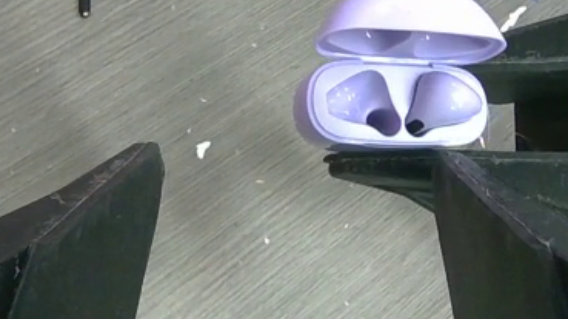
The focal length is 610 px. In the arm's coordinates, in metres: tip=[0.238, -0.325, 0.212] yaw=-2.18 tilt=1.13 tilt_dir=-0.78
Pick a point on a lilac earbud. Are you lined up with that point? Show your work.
Lilac earbud: pixel (445, 102)
Where the gripper would land if it went straight down: (176, 193)
Error right in the picture ≈ 0.032 m
Error up in the picture ≈ 0.013 m
Picture right, in the arm's axes = (cos(yaw), sin(yaw)) = (cos(-2.18), sin(-2.18)) = (-0.572, -0.820)
Picture up, in the arm's axes = (-sin(yaw), cos(yaw)) = (0.820, -0.572)
Move = error right × picture right + error up × picture up = 0.032 × (-0.572, -0.820) + 0.013 × (0.820, -0.572) = (-0.008, -0.034) m
Target = tip + move = (0.238, -0.325) + (-0.008, -0.034) = (0.230, -0.359) m
Length of the move = √((-0.008)² + (-0.034)²) = 0.035 m
Lined up (within 0.02 m)? 0.035 ≥ 0.02, so no
